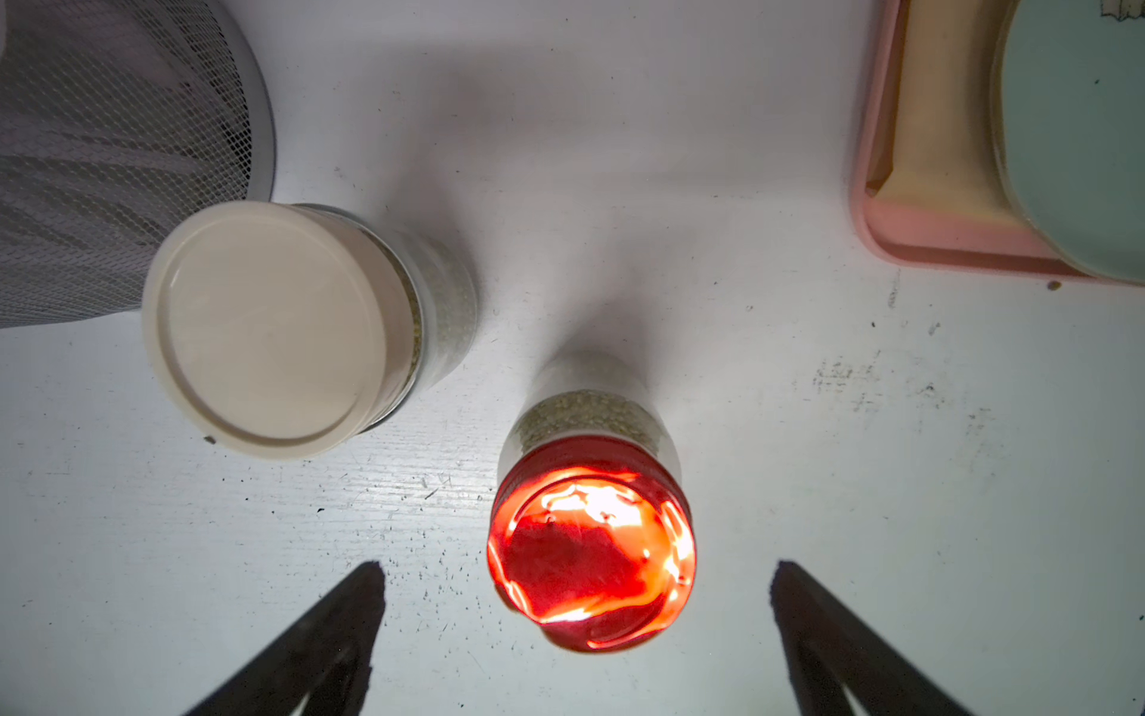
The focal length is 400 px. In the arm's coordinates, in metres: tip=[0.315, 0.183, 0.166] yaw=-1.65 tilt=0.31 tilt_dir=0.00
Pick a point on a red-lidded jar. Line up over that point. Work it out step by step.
Red-lidded jar: pixel (593, 545)
Spot straight below the gripper: (578, 534)
Gap right in the image ≈ 0.004 m
Gap up in the image ≈ -0.004 m
Image right, in the arm's axes = (cos(yaw), sin(yaw)) = (cos(-1.65), sin(-1.65)) = (-0.079, -0.997)
Image up, in the arm's axes = (-sin(yaw), cos(yaw)) = (0.997, -0.079)
Move = gap right × image right + gap up × image up = 0.004 × (-0.079, -0.997) + (-0.004) × (0.997, -0.079) = (-0.004, -0.004) m
Target = tip + move = (0.315, 0.183) + (-0.004, -0.004) = (0.311, 0.179) m
Distance to move = √((-0.004)² + (-0.004)²) = 0.006 m
Lined up to begin with (within 0.02 m)? 0.006 < 0.02, so yes
